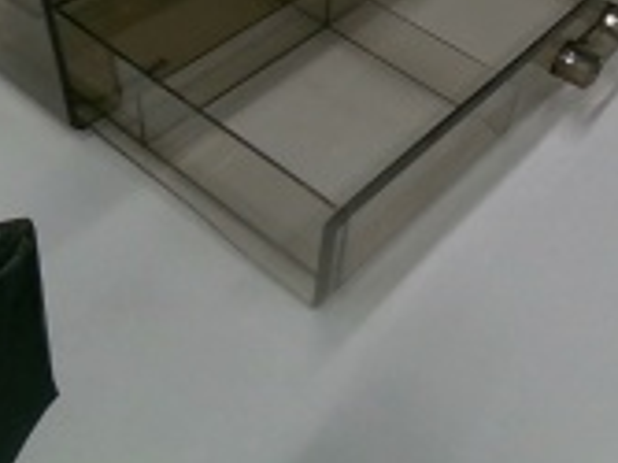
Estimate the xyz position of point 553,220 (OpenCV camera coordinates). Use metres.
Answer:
(0.061, -0.003, 0.200)

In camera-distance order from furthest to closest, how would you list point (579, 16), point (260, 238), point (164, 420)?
point (579, 16) → point (260, 238) → point (164, 420)

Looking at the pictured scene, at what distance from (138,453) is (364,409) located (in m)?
0.045

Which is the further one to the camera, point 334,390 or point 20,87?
point 20,87

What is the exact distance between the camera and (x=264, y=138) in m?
0.213

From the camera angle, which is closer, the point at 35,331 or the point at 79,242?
the point at 35,331

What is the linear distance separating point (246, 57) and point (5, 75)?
6.7 centimetres

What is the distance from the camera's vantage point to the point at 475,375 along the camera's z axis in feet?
0.561

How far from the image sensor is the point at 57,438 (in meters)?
0.158

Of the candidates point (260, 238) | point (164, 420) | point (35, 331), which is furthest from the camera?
point (260, 238)

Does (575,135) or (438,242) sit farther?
(575,135)

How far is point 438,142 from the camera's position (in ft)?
0.609

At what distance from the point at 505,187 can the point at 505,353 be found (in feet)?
0.165

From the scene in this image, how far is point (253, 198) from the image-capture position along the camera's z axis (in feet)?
0.579

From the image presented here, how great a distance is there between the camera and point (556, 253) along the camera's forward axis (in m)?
0.193

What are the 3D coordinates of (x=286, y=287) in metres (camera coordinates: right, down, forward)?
(-0.005, 0.012, 0.183)

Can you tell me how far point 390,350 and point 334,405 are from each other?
18mm

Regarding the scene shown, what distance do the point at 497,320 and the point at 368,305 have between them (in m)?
0.029

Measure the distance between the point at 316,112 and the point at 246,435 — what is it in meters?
0.095

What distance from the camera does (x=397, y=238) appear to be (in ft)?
0.636

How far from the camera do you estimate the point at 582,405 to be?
0.168 meters

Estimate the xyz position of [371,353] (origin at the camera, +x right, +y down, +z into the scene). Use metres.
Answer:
(0.014, 0.026, 0.173)

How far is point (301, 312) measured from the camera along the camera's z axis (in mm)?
179
